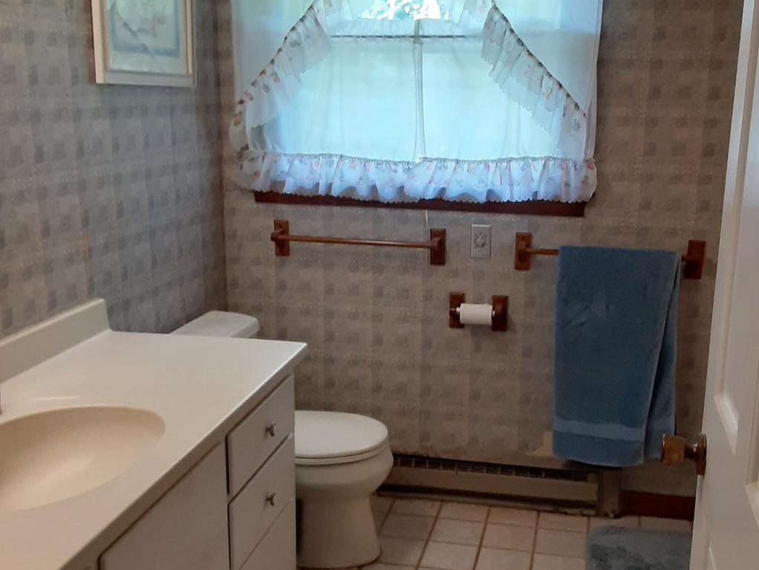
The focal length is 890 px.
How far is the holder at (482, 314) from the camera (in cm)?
305.4
